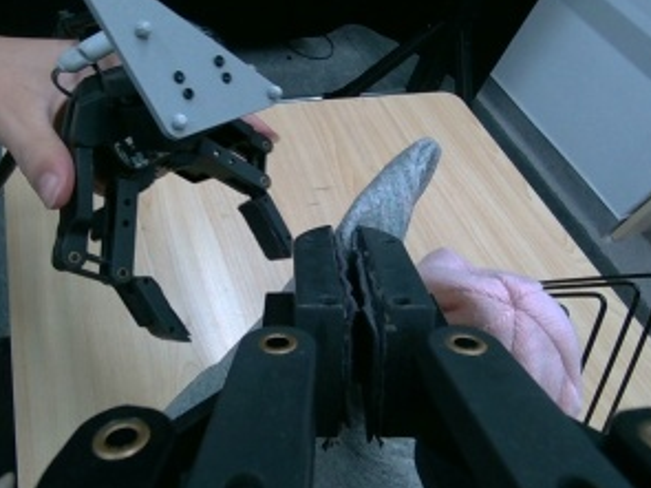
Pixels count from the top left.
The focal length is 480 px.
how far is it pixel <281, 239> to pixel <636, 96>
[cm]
146.6cm or so.
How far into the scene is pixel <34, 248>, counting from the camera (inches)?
16.3in or so.
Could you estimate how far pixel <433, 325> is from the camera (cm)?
I'd estimate 7.7cm.
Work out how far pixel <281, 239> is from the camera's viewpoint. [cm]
Depth: 28.4cm.
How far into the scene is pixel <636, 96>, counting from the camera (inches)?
Approximately 53.8in.
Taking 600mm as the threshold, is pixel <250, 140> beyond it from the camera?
no
